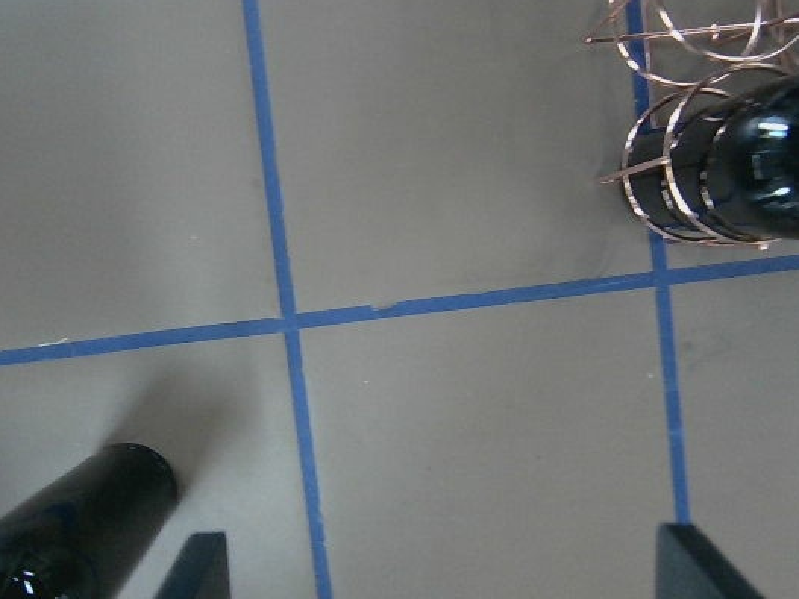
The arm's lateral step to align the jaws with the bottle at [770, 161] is fifteen centimetres right.
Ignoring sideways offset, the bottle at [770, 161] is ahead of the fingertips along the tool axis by fourteen centimetres.
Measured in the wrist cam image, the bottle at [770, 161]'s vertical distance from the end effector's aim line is ten centimetres up.
